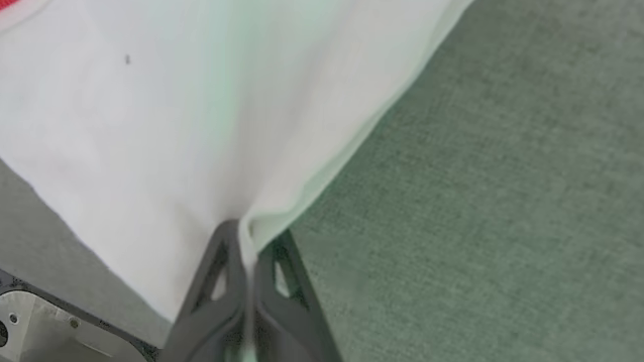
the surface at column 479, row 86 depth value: 4 inches.
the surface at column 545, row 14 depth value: 4 inches.
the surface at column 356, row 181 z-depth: 5 inches.
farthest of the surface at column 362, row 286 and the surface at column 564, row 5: The surface at column 362, row 286.
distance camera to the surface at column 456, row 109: 4 inches.
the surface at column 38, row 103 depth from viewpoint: 4 inches.
